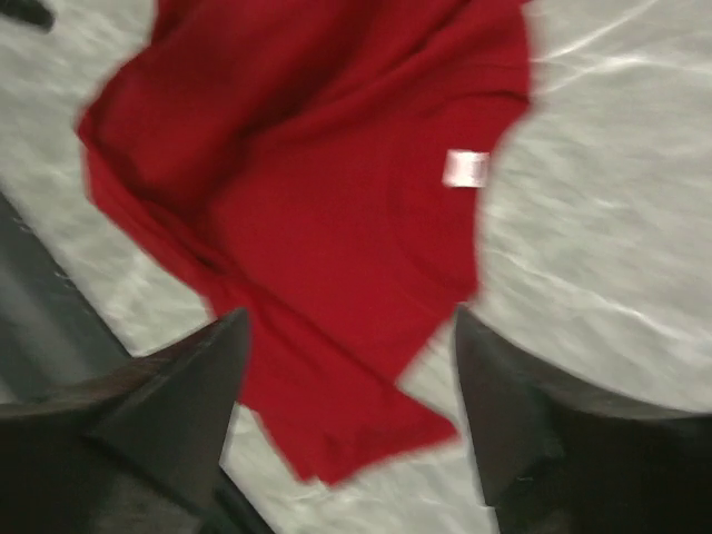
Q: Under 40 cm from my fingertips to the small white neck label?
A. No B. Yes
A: B
